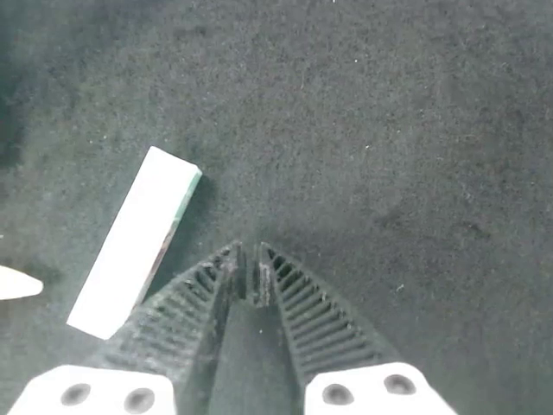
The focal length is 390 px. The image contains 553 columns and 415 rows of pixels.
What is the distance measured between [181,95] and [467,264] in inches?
4.69

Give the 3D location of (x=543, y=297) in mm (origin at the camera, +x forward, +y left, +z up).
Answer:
(142, -98, -35)

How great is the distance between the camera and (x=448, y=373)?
141 mm

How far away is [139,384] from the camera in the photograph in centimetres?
7.4

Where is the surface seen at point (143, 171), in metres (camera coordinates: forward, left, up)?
(0.132, 0.043, 0.010)

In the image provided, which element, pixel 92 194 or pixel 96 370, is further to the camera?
pixel 92 194

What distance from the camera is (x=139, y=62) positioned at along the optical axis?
0.14m

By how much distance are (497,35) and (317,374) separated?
0.14 metres

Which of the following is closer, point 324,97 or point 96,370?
point 96,370

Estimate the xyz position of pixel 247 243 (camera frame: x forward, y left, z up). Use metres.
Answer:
(0.141, 0.009, -0.015)

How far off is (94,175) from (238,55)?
0.07 meters

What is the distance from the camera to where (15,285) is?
0.13m

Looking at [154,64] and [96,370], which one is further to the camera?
[154,64]

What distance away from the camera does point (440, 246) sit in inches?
5.62

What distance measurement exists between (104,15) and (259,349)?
0.429 feet

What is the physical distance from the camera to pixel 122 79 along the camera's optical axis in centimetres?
14.0

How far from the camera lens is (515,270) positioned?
14.3 centimetres

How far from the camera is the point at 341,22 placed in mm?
143

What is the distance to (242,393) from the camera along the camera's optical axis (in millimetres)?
140

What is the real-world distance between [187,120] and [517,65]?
0.12m

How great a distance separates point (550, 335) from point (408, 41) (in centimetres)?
11.9
